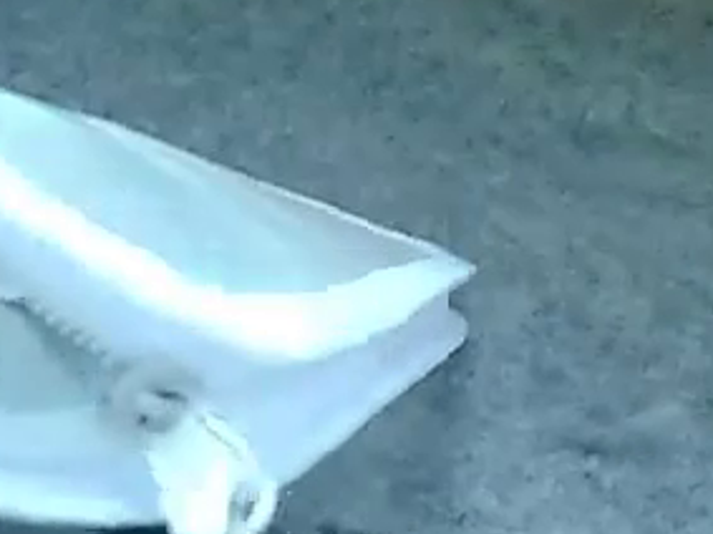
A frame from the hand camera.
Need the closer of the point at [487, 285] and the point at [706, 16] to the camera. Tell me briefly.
The point at [487, 285] is closest.
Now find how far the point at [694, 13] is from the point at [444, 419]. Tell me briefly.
About 16.3 centimetres.
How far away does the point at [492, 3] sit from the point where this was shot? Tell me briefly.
Looks like 35.5 centimetres.
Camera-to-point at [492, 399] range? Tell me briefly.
26.6 centimetres or so.
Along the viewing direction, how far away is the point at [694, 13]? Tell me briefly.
Its depth is about 35.1 centimetres.
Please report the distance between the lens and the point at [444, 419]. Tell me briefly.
Roughly 26.4 centimetres.
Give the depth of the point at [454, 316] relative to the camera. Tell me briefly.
27.9 centimetres.
